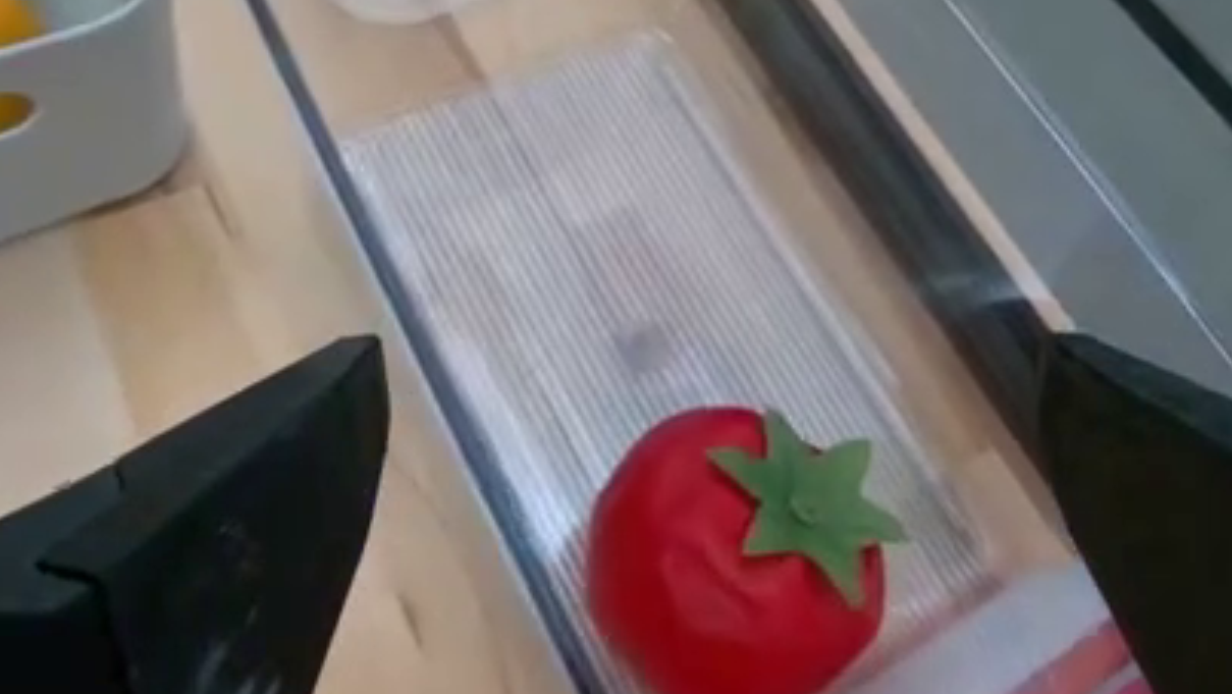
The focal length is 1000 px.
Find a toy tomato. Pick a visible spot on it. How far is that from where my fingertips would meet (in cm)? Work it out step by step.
Where the fingertips would meet: at (715, 380), depth ≈ 10.9 cm
Toy tomato: at (741, 530), depth ≈ 20.9 cm
Forward = object depth - fingertip depth = 20.9 - 10.9 = 10.0 cm
Right of the fingertips ≈ 1.5 cm
Down from the fingertips ≈ 4.9 cm
Total distance = sqrt(forward^2 + right^2 + down^2) = sqrt(10.0^2 + 1.5^2 + 4.9^2) = 11.2 cm
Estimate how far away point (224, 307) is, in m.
0.28
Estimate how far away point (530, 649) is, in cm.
25.0
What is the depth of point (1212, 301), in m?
1.41
